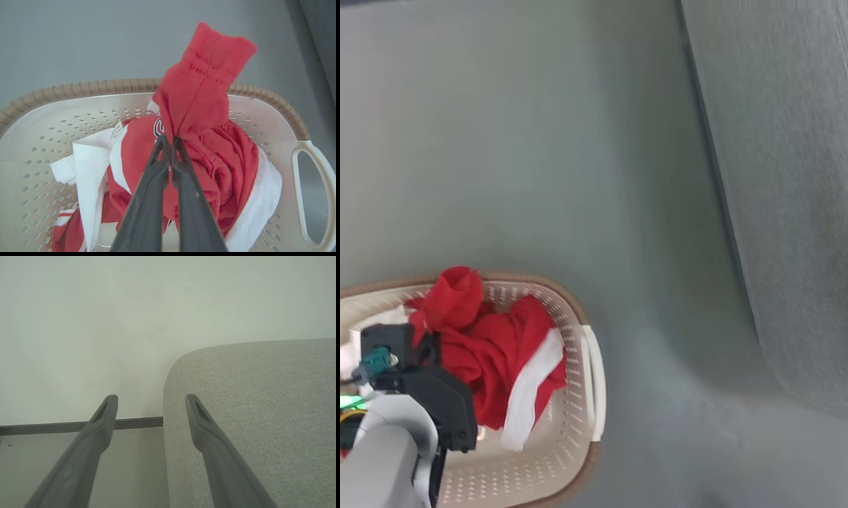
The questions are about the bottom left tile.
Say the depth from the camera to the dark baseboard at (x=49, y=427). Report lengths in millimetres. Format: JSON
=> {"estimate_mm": 616}
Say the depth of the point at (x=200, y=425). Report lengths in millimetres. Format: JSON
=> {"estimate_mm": 85}
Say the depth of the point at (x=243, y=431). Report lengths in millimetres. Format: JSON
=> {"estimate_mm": 189}
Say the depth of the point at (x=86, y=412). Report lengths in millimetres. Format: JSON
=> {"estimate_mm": 588}
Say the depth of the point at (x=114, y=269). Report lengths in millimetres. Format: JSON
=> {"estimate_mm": 381}
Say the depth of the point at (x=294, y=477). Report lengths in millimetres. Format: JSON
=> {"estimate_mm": 140}
